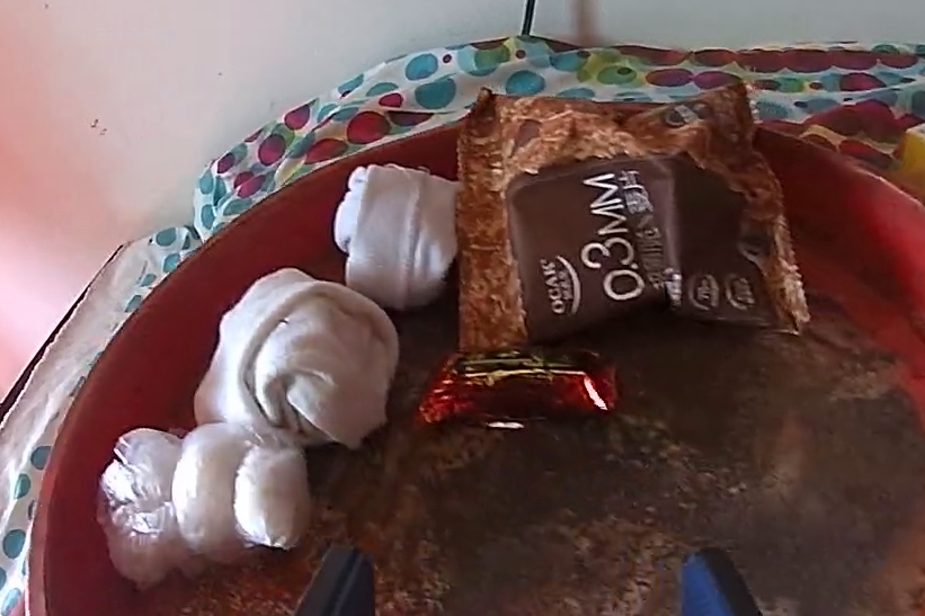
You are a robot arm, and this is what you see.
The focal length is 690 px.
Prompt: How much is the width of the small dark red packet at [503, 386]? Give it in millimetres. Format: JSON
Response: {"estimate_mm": 24}

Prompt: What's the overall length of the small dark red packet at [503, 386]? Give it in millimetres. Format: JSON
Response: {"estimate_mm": 59}

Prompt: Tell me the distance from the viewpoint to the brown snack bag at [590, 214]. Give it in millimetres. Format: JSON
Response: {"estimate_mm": 236}

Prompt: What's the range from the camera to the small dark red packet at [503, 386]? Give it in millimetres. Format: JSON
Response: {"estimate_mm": 215}

